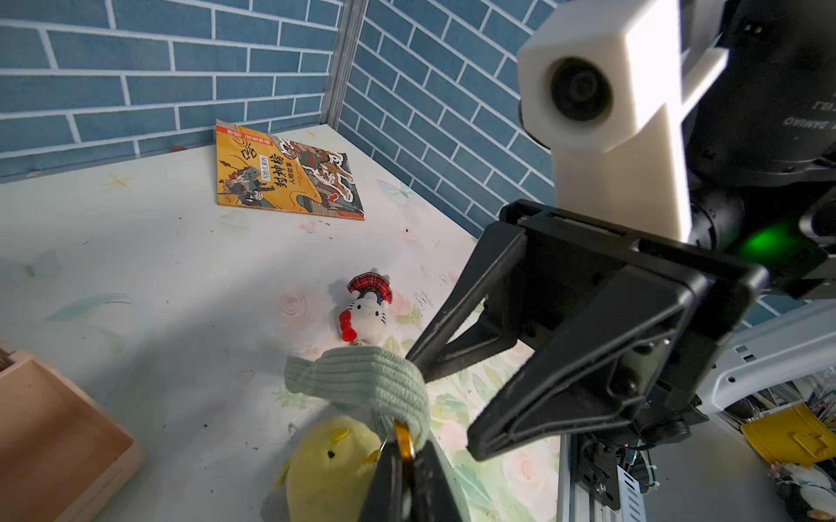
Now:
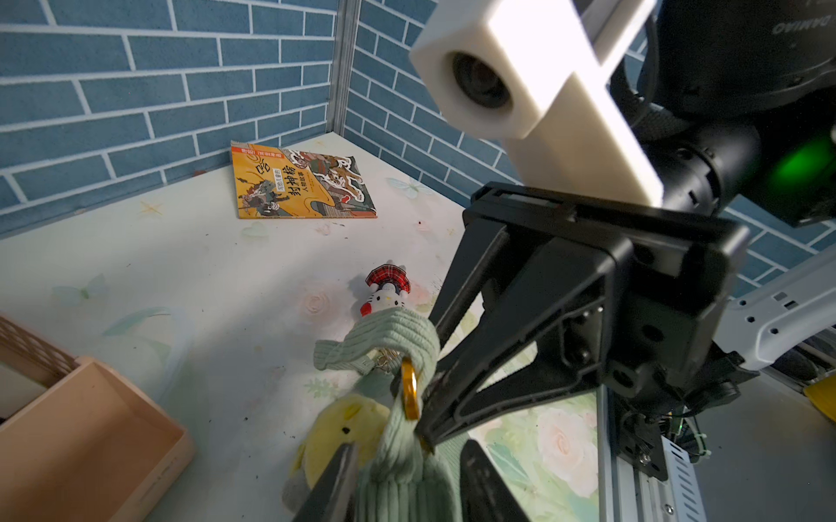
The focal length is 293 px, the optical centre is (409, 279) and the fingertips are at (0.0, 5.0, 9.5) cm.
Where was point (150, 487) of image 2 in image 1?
[87, 503]
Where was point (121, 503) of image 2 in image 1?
[52, 518]
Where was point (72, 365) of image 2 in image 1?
[6, 360]
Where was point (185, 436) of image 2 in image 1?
[134, 446]
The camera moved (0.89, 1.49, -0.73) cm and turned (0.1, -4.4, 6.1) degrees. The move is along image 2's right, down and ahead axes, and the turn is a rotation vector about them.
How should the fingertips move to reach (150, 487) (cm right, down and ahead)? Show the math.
Match in image 1: (87, 503)
Lens distortion: small
Without the rotation = (87, 503) rotated by (-0.1, 4.4, -6.1) degrees = (155, 517)
Disparity in y = 517 - 487 = 30 px
Pixels from centre = 517 - 279 = 238 px
Depth = (focal length × move down - pixels from centre × move ahead) / disparity = (293 × 1.49 - 238 × (-0.73)) / 30 = (436.57 - (-173.74)) / 30 = 610.31 / 30 = 20.3 cm
Right of the camera ≈ -18.0 cm
Down from the camera ≈ 13.5 cm
From the fingertips = (right, down, depth) - fingertips = (-18.0, 13.5, 20.3) - (0.0, 5.0, 9.5) = (-18.0, 8.5, 10.8) cm
Would the fingertips close on that exact spot? no
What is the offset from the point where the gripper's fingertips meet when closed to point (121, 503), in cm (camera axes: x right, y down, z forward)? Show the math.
Match in image 1: (52, 518)
Lens distortion: small
Without the rotation = (52, 518) rotated by (-0.1, 4.4, -6.1) degrees = (127, 532)
Disparity in y = 532 - 503 = 29 px
Pixels from centre = 532 - 279 = 253 px
Depth = (focal length × move down - pixels from centre × move ahead) / disparity = (293 × 1.49 - 253 × (-0.73)) / 29 = (436.57 - (-184.69)) / 29 = 621.26 / 29 = 21.4 cm
Right of the camera ≈ -21.1 cm
Down from the camera ≈ 15.4 cm
From the fingertips = (right, down, depth) - fingertips = (-21.1, 15.4, 21.4) - (0.0, 5.0, 9.5) = (-21.1, 10.4, 11.9) cm
Would the fingertips close on that exact spot? no
